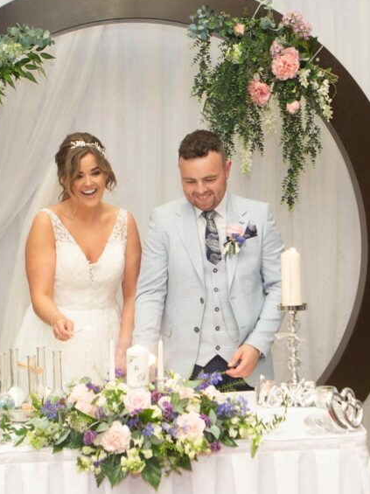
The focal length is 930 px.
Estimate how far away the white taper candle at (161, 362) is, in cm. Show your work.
Endpoints: (160, 339), (160, 381)
True size ≈ 12.0 cm
Size in pixels = 381 − 339 = 42 px
Distance from the camera = focal length × true size ÷ size in pixels = 930 × 12.0 ÷ 42 = 265.7 cm
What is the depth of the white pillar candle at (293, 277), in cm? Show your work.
Endpoints: (289, 247), (292, 307)
True size ≈ 17.7 cm
Size in pixels = √((292 − 289)² + (307 − 247)²) = 60 px
Distance from the camera = focal length × true size ÷ size in pixels = 930 × 17.7 ÷ 60 = 274.4 cm
